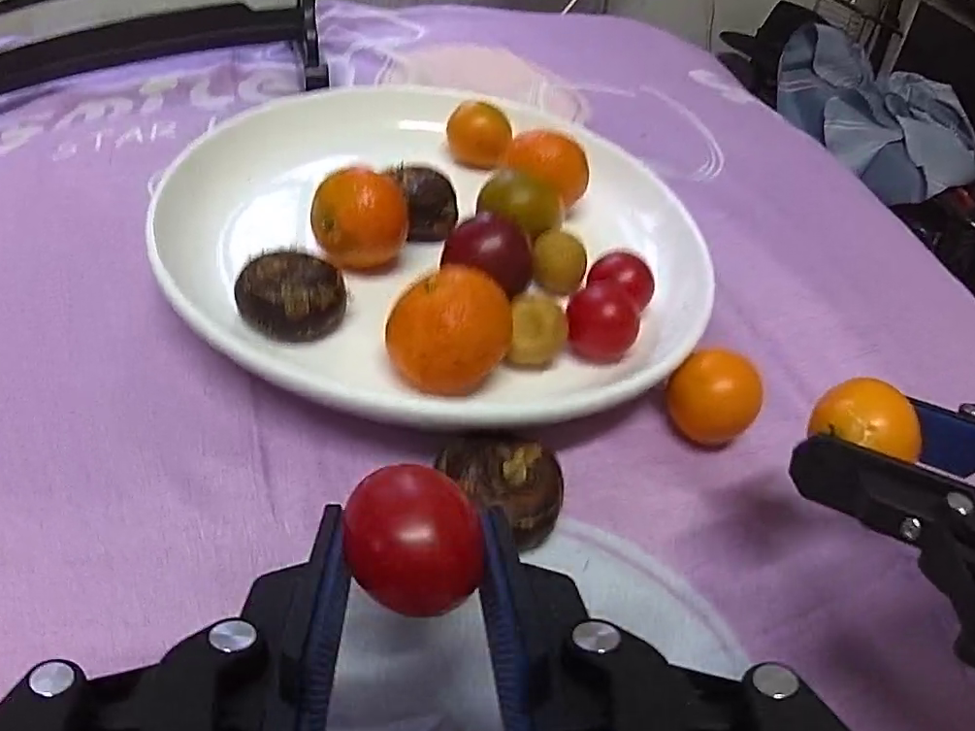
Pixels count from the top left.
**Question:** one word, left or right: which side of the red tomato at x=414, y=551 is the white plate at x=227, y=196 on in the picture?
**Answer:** left

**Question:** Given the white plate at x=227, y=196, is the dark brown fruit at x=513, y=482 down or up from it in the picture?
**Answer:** down

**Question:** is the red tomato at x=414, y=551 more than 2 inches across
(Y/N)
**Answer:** N

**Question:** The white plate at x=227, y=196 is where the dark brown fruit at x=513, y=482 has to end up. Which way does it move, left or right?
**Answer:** left

